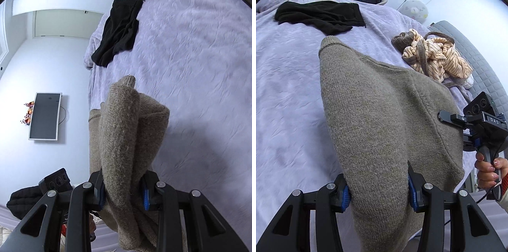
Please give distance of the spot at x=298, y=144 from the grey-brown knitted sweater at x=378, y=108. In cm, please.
17

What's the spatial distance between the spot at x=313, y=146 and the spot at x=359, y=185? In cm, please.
16

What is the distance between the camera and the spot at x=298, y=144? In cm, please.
18

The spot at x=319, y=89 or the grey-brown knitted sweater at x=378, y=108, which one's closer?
grey-brown knitted sweater at x=378, y=108

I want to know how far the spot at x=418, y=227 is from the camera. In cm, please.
9

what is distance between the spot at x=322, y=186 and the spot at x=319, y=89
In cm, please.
22

